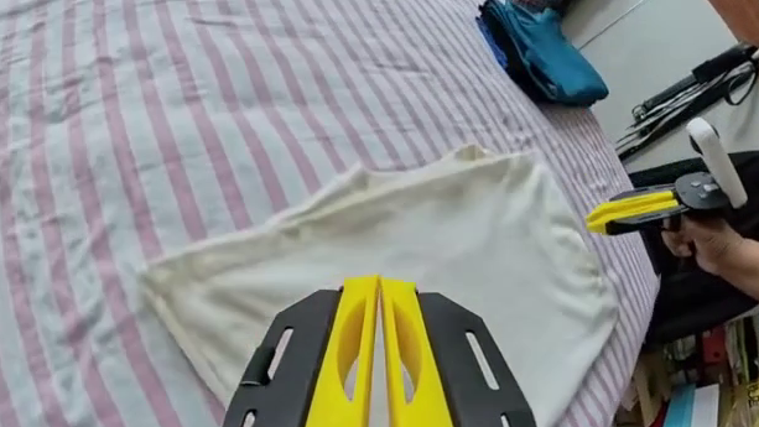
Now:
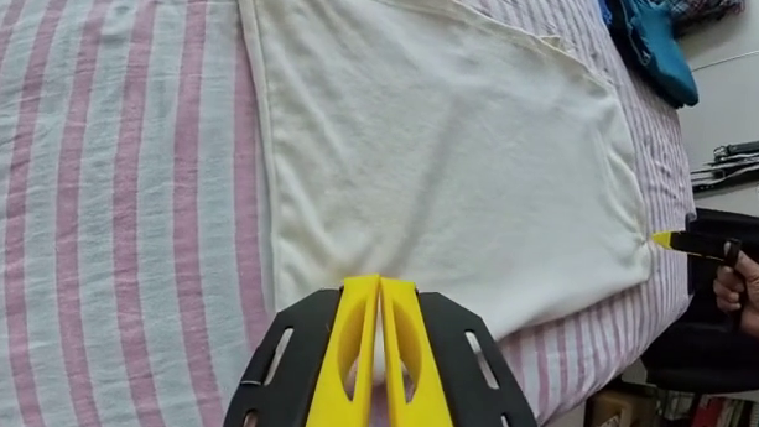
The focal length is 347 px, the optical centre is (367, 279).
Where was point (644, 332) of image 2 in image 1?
[628, 358]
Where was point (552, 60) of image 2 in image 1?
[476, 178]
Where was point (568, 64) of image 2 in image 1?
[492, 170]
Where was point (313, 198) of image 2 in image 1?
out of view
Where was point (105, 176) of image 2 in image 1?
out of view
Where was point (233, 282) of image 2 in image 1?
out of view
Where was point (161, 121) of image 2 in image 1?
out of view
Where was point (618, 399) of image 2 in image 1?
hidden
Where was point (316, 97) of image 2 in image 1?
hidden
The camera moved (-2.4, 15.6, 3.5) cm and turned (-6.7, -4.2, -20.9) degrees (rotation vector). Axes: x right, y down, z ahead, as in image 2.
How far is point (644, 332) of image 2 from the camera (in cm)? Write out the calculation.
Same point in image 1: (628, 358)
Lens distortion: too large to triangulate
Estimated depth ≈ 44.3 cm
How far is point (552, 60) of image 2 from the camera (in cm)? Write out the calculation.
Same point in image 1: (476, 178)
Lens distortion: too large to triangulate
Estimated depth ≈ 33.7 cm
